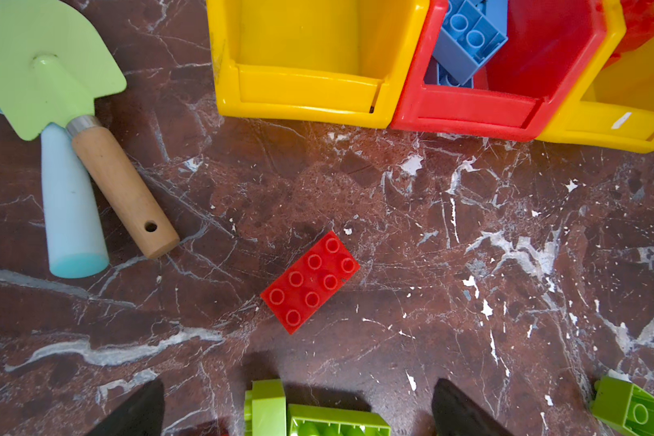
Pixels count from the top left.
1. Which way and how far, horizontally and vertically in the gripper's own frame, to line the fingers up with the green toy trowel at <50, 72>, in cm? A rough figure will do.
left 15 and up 10
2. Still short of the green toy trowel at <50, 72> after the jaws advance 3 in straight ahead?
yes
